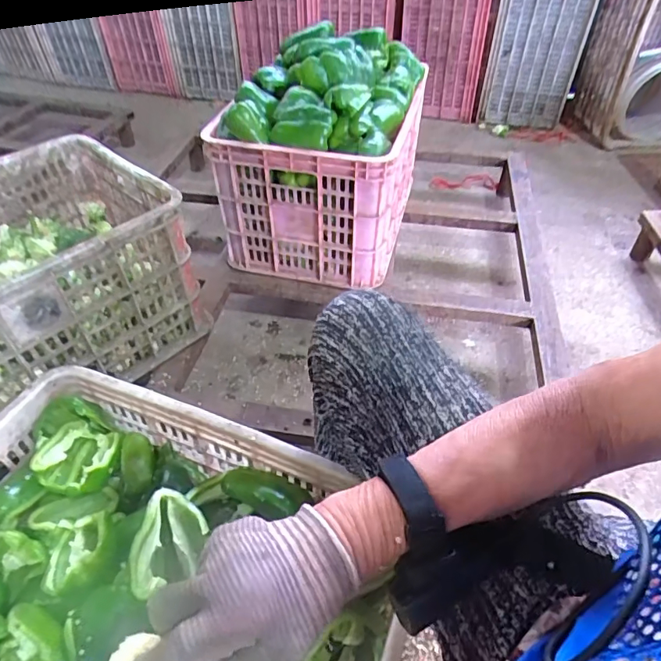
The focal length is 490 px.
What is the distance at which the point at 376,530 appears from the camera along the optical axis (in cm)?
31.5

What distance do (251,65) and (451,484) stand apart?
1753mm

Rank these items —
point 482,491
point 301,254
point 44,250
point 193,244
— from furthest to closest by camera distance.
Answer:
point 193,244 > point 301,254 > point 44,250 > point 482,491

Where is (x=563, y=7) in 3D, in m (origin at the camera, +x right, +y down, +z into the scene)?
(0.800, -1.109, 1.670)

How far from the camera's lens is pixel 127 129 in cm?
156.1

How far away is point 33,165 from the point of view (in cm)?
84.3

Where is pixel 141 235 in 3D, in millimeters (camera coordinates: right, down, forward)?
(-271, -136, 699)

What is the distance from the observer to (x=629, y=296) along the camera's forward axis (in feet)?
3.859

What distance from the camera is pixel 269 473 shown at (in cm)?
58.6

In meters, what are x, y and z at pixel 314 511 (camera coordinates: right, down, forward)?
(-0.011, 0.122, 0.328)

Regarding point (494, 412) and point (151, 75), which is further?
point (151, 75)

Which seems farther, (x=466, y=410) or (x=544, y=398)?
(x=466, y=410)

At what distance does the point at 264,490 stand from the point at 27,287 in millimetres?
399

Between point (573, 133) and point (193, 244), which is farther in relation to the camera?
point (573, 133)

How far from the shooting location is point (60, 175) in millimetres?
877

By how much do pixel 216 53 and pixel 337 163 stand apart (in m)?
1.210

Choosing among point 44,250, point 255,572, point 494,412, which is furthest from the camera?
point 44,250

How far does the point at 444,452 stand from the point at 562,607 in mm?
124

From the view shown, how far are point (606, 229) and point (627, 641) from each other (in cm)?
142.1

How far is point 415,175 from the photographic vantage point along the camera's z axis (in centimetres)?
145.0

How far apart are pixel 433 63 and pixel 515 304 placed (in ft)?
3.735

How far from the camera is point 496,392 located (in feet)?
3.208

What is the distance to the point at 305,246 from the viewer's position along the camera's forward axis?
94.9 cm
